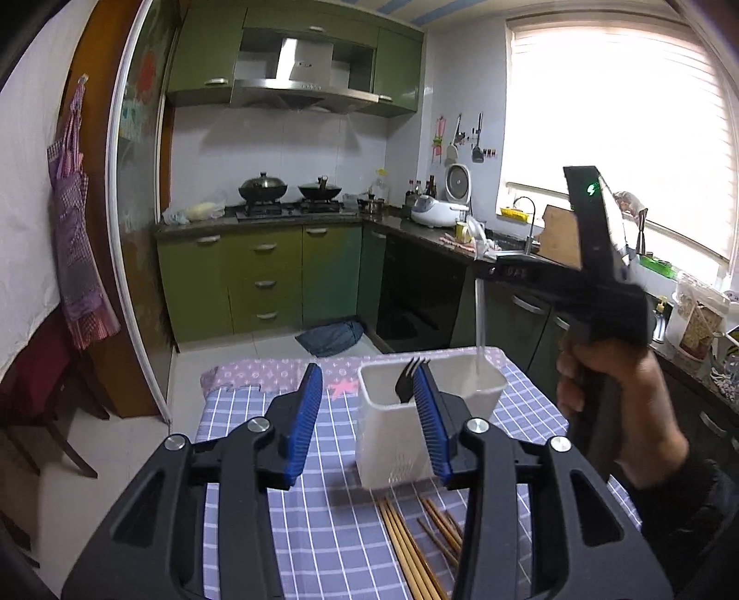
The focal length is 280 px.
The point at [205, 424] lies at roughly 34.4 cm from the camera.
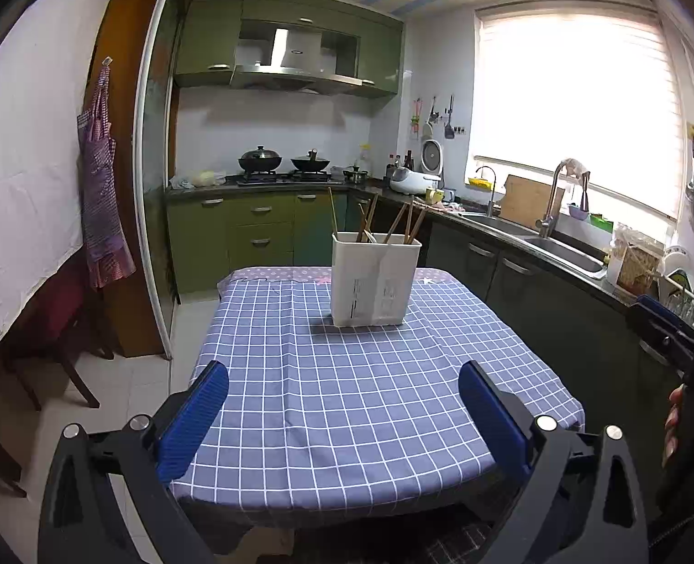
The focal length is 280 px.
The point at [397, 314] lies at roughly 50.9 cm from the camera.
